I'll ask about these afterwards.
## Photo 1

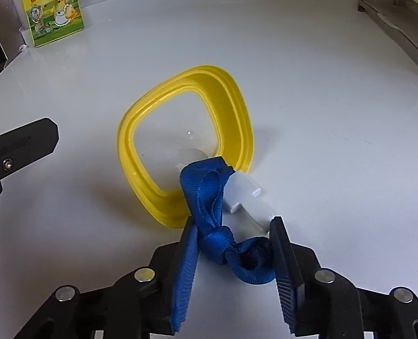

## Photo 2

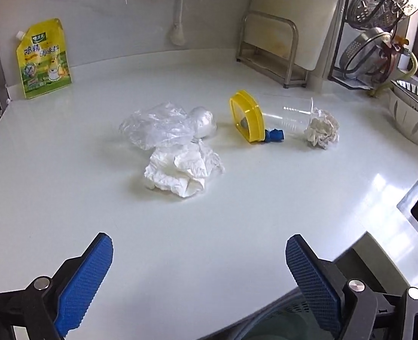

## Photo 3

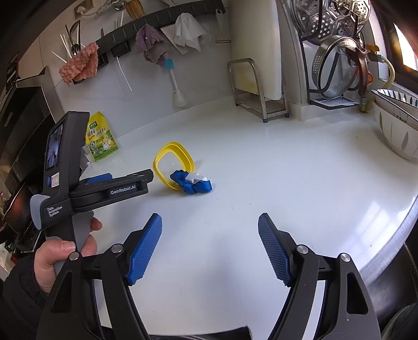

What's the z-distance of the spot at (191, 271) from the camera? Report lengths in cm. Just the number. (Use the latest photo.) 15.1
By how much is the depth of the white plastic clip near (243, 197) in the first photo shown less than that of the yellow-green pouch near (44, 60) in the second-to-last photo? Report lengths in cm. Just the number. 26.3
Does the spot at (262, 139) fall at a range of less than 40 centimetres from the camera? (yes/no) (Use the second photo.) yes
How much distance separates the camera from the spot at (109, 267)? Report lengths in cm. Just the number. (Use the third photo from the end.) 12.8
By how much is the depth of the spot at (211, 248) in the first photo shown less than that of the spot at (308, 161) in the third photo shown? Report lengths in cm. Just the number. 11.7
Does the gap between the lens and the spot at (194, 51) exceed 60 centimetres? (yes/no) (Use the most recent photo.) no
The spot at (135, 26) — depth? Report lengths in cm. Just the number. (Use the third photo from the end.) 34.9
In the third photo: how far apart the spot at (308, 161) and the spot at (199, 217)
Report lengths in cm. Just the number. 19.6
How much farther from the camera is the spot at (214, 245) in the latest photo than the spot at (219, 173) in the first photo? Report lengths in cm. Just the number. 5.0
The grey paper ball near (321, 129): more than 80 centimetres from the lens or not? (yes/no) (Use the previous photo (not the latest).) no
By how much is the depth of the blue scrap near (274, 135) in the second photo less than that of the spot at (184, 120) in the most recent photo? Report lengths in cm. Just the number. 21.4
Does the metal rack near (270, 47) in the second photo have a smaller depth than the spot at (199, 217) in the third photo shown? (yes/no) no
